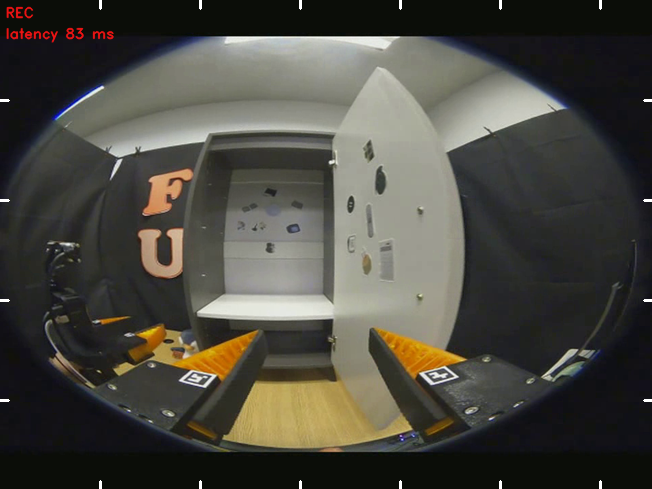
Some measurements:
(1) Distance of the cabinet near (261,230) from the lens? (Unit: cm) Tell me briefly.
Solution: It's about 83.8 centimeters away.
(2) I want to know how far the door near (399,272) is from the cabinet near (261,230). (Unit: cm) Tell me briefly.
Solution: roughly 70.3 centimeters
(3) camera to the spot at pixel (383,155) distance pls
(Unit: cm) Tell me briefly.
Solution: Its depth is about 26.4 centimeters.
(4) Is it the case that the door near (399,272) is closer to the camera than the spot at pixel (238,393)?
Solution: nope
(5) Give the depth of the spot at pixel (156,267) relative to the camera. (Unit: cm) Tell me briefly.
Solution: About 87.7 centimeters from the camera.
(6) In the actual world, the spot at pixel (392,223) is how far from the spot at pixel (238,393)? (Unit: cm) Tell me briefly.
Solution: ~23.8 centimeters
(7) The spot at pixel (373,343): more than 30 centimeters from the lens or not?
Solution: nope
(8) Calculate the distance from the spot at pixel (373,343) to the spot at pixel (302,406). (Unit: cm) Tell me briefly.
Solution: Roughly 59.7 centimeters.
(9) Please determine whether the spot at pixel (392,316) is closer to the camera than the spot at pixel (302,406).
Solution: yep
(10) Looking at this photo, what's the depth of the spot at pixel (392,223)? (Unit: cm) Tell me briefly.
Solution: About 24.8 centimeters.
